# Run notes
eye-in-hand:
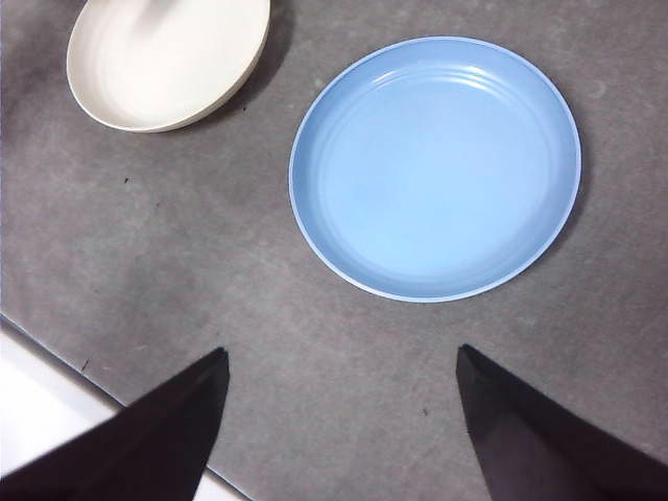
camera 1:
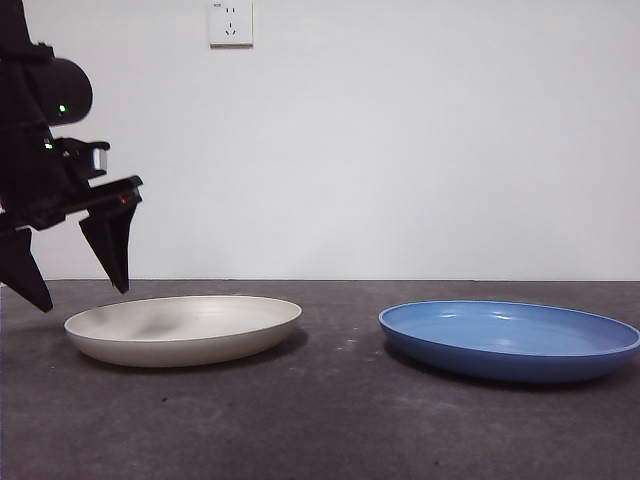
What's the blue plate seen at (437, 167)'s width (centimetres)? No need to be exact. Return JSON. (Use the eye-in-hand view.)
{"answer_cm": 20}
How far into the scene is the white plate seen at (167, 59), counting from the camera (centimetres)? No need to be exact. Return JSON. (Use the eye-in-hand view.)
{"answer_cm": 43}
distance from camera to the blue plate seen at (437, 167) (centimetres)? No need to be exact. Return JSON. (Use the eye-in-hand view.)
{"answer_cm": 35}
